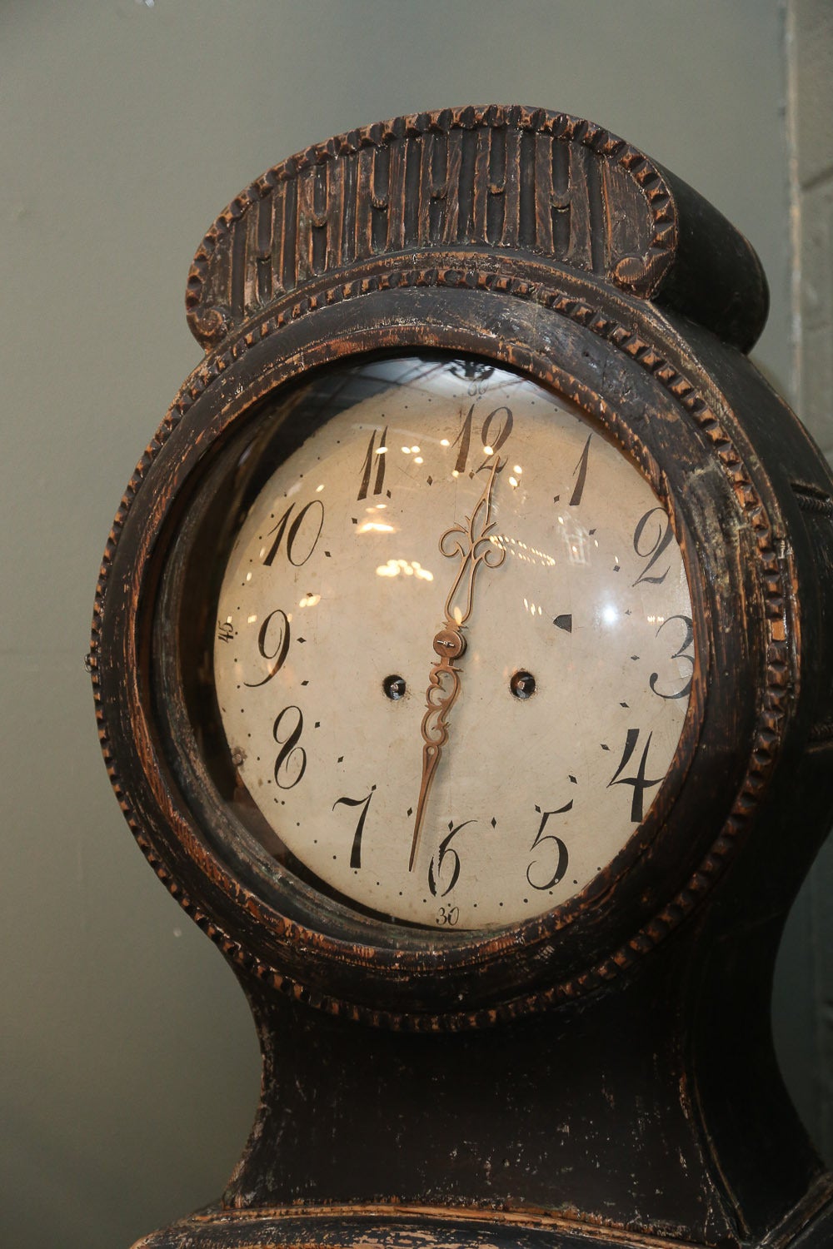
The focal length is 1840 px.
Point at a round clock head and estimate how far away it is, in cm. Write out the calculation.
Pixel: (453, 571)
Endpoints: (410, 1021), (497, 109)
Span in pixels = sqrt((497 - 410)^2 + (1021 - 109)^2) = 916 px
True span ≈ 58.7 cm
Distance from the camera = focal length * true span / span in pixels = 1840 * 58.7 / 916 = 117.9 cm
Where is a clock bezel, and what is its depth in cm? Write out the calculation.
Pixel: (476, 957)
Endpoints: (391, 292), (456, 1022)
Span in pixels = sqrt((456 - 391)^2 + (1022 - 292)^2) = 733 px
True span ≈ 45.8 cm
Distance from the camera = focal length * true span / span in pixels = 1840 * 45.8 / 733 = 115.0 cm
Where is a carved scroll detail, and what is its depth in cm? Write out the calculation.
Pixel: (437, 206)
Endpoints: (202, 244), (662, 176)
Span in pixels = sqrt((662 - 202)^2 + (244 - 176)^2) = 465 px
True span ≈ 30.9 cm
Distance from the camera = focal length * true span / span in pixels = 1840 * 30.9 / 465 = 122.3 cm
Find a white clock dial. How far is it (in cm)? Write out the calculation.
Pixel: (453, 639)
Endpoints: (433, 364), (468, 923)
Span in pixels = sqrt((468 - 433)^2 + (923 - 364)^2) = 560 px
True span ≈ 36.0 cm
Distance from the camera = focal length * true span / span in pixels = 1840 * 36.0 / 560 = 118.3 cm
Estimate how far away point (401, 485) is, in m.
1.21
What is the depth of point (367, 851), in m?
1.21
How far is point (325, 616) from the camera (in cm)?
122.6
